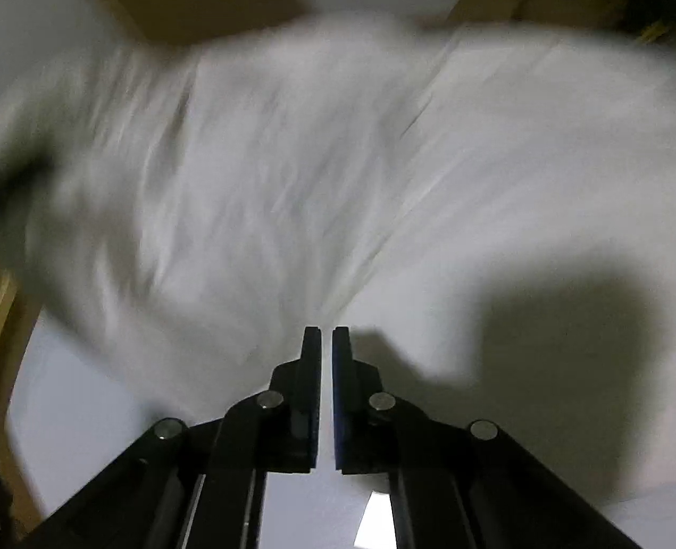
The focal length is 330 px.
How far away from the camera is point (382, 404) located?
0.08 meters

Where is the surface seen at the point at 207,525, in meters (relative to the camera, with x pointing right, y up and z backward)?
(-0.021, -0.042, -0.039)

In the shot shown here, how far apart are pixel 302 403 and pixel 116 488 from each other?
53mm

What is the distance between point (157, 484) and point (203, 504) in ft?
0.04

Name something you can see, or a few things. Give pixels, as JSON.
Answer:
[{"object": "garment", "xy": [276, 168]}]

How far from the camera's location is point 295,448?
70 millimetres

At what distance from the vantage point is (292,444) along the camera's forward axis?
0.07 meters

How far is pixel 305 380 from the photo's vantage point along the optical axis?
91 mm

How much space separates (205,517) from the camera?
0.133 feet

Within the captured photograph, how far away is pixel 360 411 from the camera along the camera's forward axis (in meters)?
0.08

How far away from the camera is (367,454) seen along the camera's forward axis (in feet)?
0.23

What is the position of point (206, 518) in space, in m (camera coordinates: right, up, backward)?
(-0.022, -0.042, -0.041)

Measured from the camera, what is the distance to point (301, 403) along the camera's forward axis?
0.272 feet

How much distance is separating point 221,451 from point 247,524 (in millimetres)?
20

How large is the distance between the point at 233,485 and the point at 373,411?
0.130 feet
